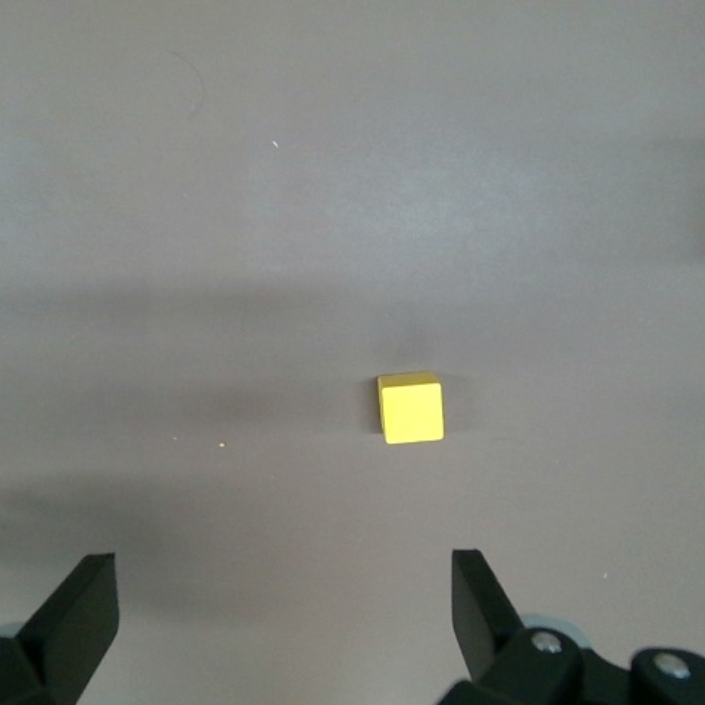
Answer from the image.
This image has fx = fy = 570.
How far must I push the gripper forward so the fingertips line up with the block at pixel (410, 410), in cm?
Roughly 31.0 centimeters.
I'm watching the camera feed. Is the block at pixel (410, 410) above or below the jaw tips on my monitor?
Above.
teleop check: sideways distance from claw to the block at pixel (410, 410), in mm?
Right by 87 millimeters.
